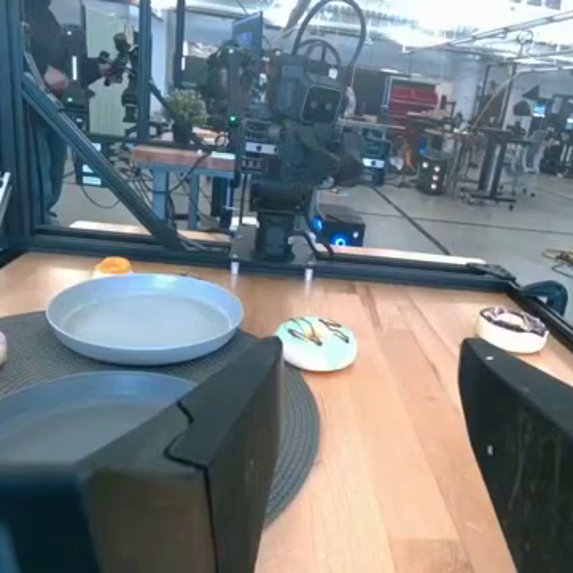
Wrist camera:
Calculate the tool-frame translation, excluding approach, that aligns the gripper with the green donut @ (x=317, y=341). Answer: 12 mm left, 168 mm down
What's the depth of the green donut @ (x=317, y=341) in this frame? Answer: about 497 mm
